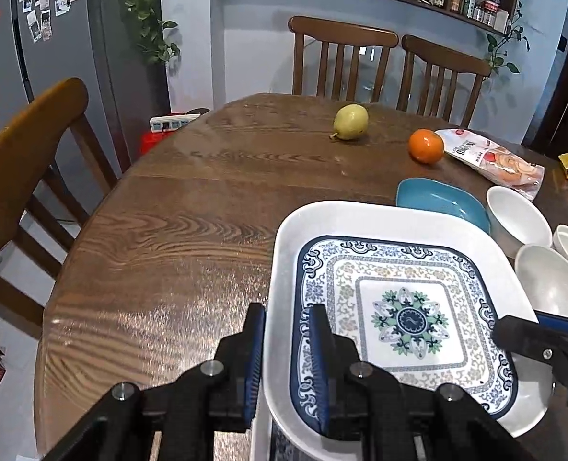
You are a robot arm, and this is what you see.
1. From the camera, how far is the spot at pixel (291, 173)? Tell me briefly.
38.7 centimetres from the camera.
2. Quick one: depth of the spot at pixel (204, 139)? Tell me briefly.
I'd estimate 44.6 centimetres.
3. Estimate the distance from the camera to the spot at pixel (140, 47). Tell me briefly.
Somewhere near 92.5 centimetres.
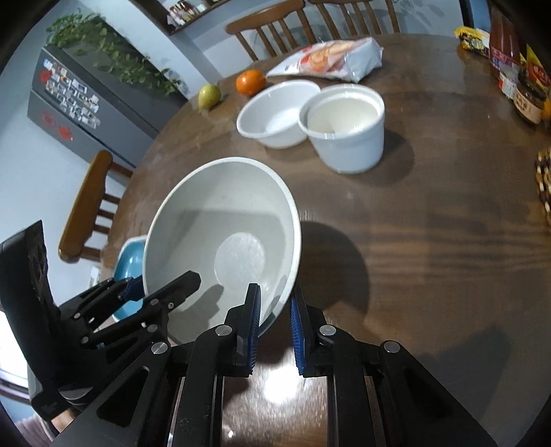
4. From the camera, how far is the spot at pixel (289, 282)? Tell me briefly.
10.6 centimetres from the camera.
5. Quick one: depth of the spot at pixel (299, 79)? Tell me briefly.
I'd estimate 32.3 centimetres.
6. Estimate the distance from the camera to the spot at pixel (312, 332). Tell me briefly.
Somewhere near 7.8 centimetres.
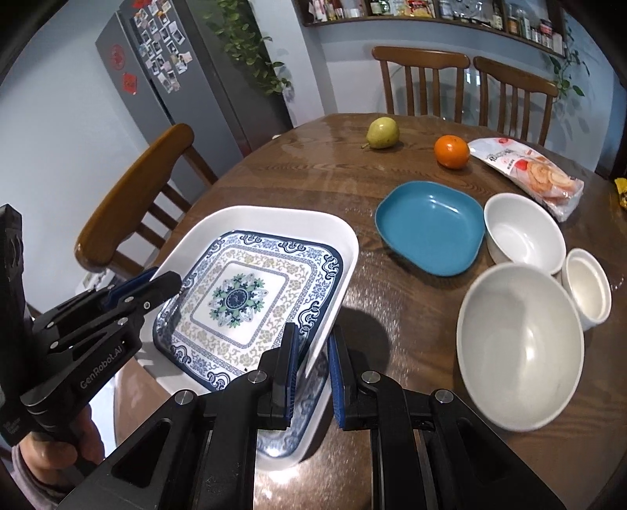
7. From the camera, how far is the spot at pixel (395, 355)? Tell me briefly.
20.3 centimetres from the camera.
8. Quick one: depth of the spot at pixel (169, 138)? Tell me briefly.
I'd estimate 45.4 centimetres.
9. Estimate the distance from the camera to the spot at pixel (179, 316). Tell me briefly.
Somewhere near 15.5 centimetres.
